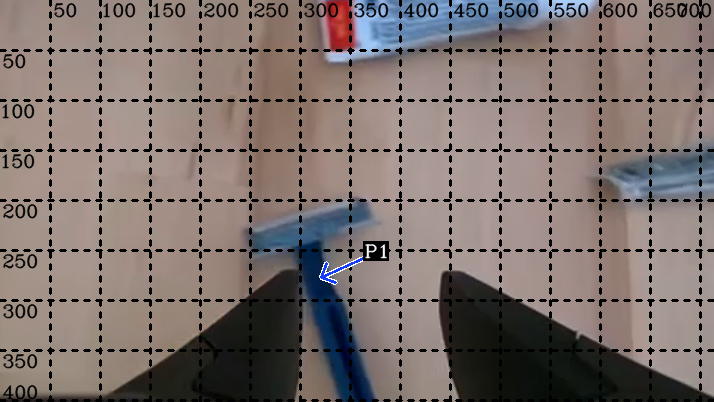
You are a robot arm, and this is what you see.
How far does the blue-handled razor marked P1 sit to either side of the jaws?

Left: 0.5in

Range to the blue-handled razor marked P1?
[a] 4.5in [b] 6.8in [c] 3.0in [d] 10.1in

b

